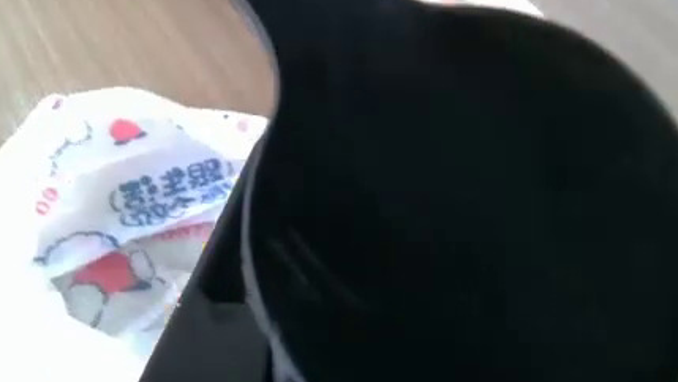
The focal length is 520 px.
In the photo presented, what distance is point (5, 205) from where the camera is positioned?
32.9cm

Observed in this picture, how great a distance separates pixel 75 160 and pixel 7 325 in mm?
146

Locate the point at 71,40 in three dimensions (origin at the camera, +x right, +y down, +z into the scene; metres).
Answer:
(-0.287, -0.162, 0.539)

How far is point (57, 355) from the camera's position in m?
0.302

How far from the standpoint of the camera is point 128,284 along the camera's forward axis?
39.8 centimetres

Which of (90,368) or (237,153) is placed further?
(237,153)

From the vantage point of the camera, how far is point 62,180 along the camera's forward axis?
0.406 meters

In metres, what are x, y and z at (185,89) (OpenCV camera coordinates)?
(-0.167, -0.111, 0.555)

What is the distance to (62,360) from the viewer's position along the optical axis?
11.91 inches

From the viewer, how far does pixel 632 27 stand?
352mm

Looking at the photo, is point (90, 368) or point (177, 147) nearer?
point (90, 368)

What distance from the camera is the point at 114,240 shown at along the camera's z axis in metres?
0.407

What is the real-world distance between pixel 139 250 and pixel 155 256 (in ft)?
0.045

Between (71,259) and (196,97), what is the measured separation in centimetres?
23.0

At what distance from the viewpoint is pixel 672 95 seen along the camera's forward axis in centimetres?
32.4

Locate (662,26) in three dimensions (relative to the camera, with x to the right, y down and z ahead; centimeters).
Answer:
(22.1, -11.3, 34.9)

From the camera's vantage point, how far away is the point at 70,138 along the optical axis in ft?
1.332

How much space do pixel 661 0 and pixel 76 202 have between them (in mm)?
460

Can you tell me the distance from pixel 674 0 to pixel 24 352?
0.485 meters

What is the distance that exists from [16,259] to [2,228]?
0.027 meters
